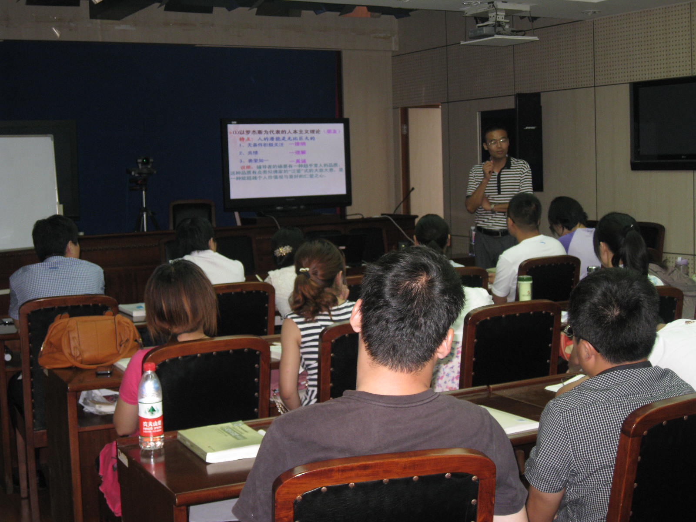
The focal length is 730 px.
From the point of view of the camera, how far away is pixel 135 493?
1.72 m

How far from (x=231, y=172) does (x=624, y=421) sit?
20.9ft

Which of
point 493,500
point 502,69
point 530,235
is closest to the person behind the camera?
point 493,500

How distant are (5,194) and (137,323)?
3473 mm

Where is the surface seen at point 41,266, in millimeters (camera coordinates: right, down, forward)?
(-1448, 24, 3449)

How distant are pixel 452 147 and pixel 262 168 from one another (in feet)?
7.29

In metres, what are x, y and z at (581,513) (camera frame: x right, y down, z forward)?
(0.51, 0.55, 1.59)

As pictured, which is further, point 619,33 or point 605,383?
point 619,33

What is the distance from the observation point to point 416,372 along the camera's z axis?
4.09ft

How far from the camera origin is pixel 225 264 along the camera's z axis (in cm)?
400

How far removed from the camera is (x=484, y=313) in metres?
2.52

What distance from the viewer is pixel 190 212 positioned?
706 cm

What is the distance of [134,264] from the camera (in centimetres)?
635

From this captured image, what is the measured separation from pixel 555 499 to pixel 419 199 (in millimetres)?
7982

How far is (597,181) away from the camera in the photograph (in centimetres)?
665

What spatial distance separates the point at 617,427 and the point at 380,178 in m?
7.93

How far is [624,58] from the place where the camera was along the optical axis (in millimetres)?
6270

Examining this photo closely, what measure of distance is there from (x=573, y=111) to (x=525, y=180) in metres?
1.14

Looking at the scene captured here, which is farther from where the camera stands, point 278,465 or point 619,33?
point 619,33

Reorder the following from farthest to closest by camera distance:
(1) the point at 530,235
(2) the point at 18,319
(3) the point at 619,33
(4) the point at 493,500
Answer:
1. (3) the point at 619,33
2. (1) the point at 530,235
3. (2) the point at 18,319
4. (4) the point at 493,500

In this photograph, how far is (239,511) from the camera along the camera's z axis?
48.5 inches

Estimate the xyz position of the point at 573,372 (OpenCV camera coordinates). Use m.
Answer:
(0.75, 0.37, 2.42)

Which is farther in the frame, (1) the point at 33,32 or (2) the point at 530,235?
(1) the point at 33,32
